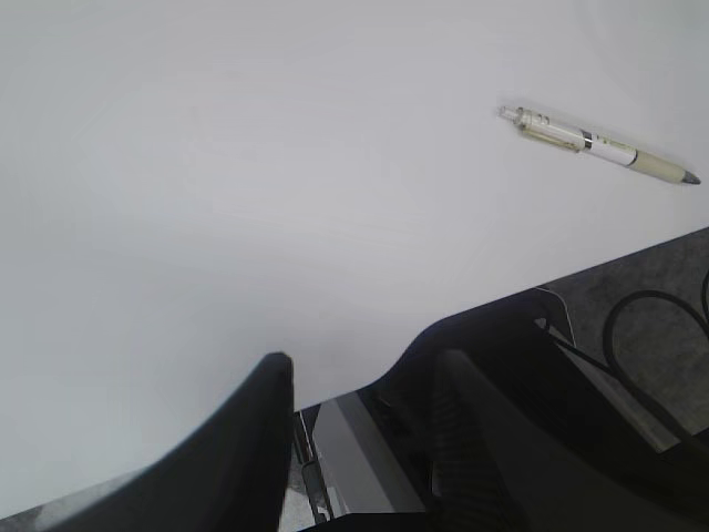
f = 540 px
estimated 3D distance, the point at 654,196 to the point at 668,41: 10 cm.
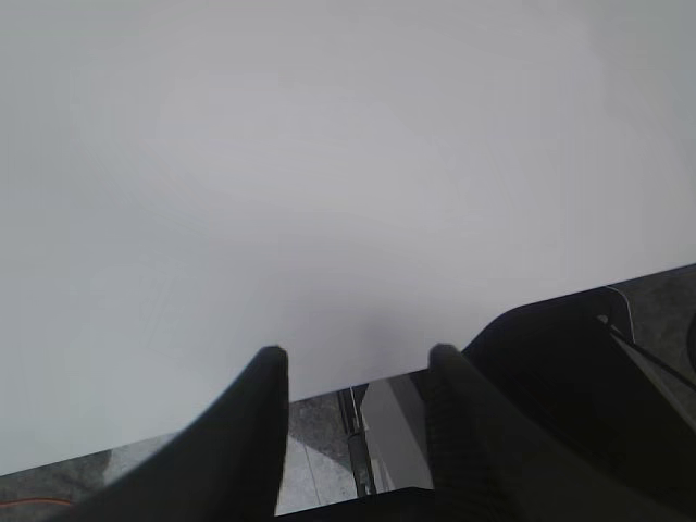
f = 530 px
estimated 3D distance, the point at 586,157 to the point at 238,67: 21 cm.
